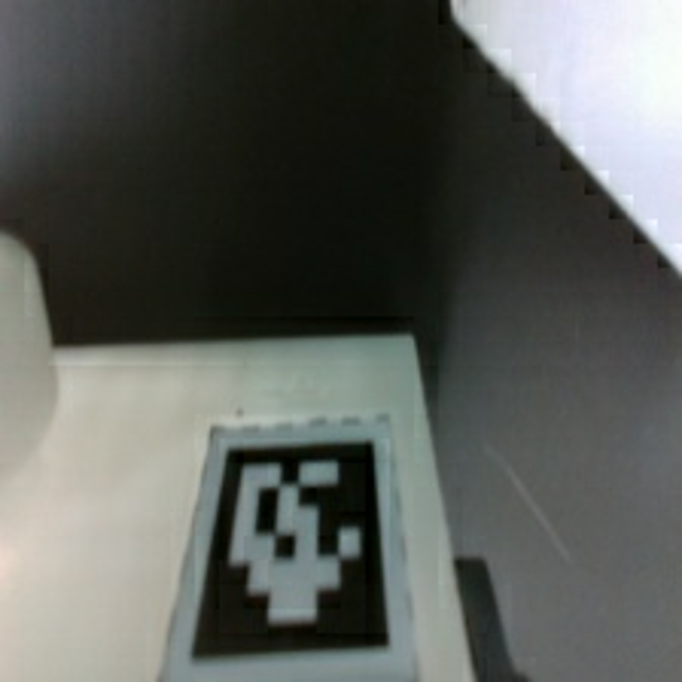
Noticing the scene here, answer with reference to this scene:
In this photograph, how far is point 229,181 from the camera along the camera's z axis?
7.9cm

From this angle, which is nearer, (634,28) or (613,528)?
(634,28)

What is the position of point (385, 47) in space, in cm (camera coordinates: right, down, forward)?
(0.6, -2.4, 7.2)

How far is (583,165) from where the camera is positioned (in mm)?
75

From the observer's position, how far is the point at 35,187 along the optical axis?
8.0 cm

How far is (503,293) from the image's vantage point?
3.26 inches

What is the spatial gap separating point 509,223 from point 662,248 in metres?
0.024

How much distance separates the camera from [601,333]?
3.32 inches

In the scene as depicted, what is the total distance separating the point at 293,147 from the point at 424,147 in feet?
0.069

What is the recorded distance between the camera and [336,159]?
7.7 cm

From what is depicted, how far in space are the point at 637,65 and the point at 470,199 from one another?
0.082ft

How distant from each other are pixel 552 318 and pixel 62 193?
0.084 metres

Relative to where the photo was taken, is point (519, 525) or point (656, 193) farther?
point (519, 525)

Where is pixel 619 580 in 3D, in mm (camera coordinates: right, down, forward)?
(57, 28, 100)

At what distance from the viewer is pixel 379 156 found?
0.077 metres

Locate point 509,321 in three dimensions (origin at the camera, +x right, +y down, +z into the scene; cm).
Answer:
(2.9, -0.1, 8.4)

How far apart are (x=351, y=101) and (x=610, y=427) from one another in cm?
5.9

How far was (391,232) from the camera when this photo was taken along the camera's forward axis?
8.0 centimetres

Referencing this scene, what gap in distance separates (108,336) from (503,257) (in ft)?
0.233

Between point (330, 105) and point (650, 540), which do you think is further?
point (650, 540)

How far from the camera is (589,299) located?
3.25 inches
